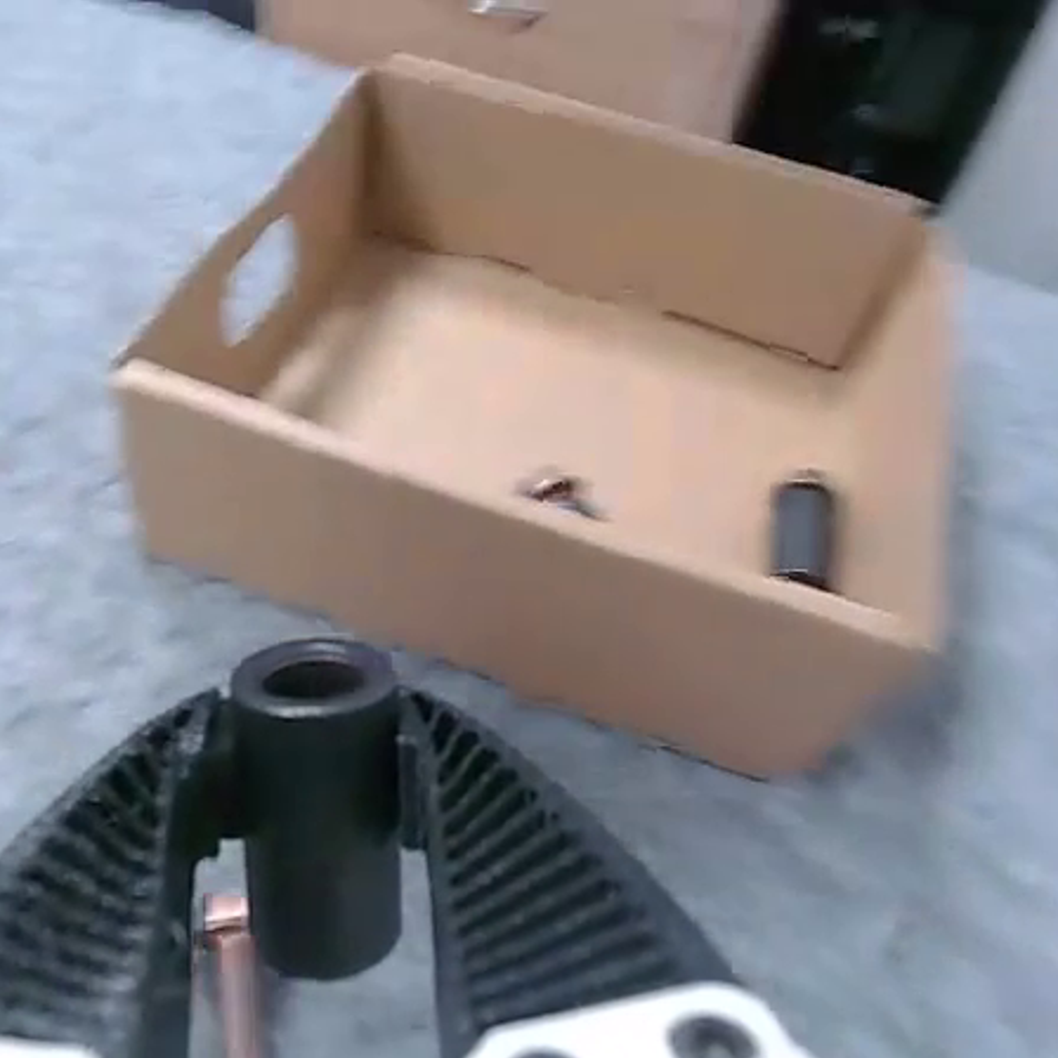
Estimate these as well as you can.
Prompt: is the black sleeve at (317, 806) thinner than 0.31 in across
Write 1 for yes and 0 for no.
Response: 0

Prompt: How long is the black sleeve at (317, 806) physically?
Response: 1.7 in.

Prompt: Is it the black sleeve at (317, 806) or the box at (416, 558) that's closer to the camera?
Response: The black sleeve.

